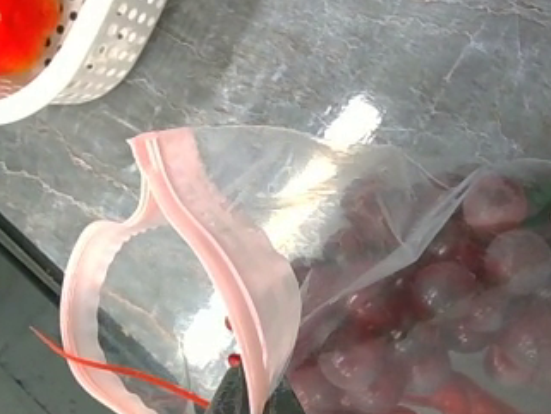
> Is the camera more than 17 centimeters away from the spot at pixel (x=28, y=28)?
Yes.
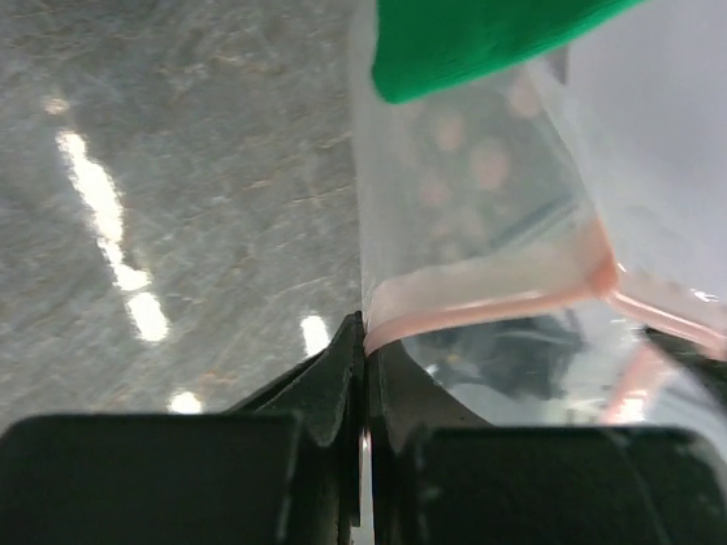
> Is the camera more than 93 centimeters away from the spot at pixel (x=675, y=219)?
No.
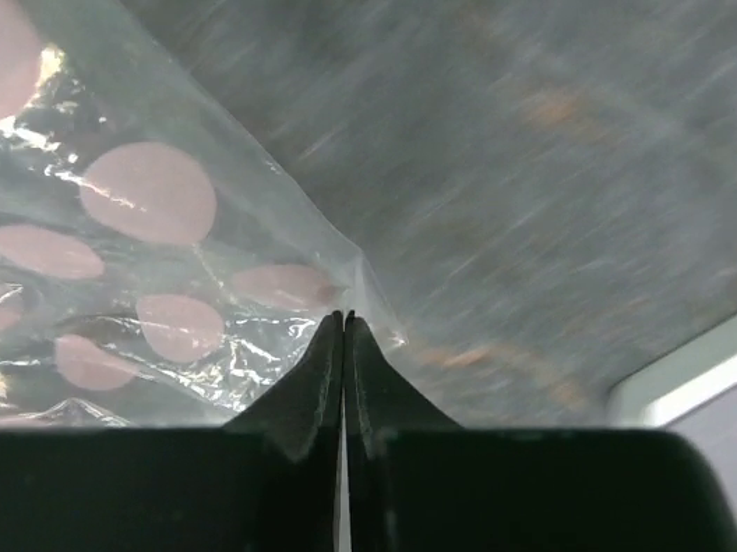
> Is the camera more than 29 centimeters away from the spot at pixel (x=521, y=73)?
No.
